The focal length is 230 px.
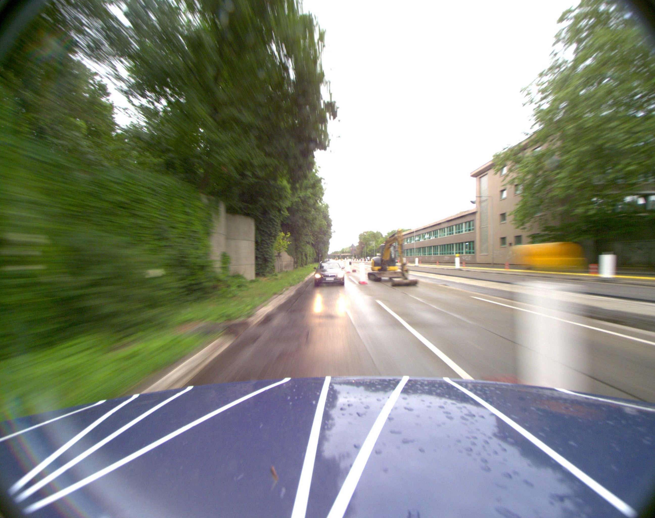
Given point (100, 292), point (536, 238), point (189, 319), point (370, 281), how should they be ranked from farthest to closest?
point (536, 238) > point (370, 281) > point (189, 319) > point (100, 292)

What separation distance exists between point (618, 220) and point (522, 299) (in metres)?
24.9

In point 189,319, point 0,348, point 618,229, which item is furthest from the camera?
point 618,229

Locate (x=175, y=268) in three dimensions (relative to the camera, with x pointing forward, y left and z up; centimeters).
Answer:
(770, 513, -22)

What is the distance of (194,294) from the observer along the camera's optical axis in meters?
7.89

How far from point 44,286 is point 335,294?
866 cm

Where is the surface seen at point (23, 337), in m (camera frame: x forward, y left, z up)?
(3.45, 4.58, -1.14)

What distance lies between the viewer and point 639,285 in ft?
32.9

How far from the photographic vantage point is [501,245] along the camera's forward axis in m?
35.8

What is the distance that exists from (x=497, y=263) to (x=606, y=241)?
12999 mm

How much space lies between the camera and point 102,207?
6.59 metres

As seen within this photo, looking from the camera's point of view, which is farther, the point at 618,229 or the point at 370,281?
the point at 618,229

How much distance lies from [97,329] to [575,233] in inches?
1374

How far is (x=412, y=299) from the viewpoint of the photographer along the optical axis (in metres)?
8.90

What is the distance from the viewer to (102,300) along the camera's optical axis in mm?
4427

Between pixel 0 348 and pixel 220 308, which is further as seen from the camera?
pixel 220 308

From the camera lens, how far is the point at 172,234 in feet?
25.3

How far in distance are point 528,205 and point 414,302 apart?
23.6 metres

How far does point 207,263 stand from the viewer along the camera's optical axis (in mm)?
7784

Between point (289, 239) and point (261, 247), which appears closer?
point (261, 247)

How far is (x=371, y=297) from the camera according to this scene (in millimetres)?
9707

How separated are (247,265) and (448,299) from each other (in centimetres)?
1107

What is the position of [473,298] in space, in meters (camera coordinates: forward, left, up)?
(8.77, -5.53, -1.39)
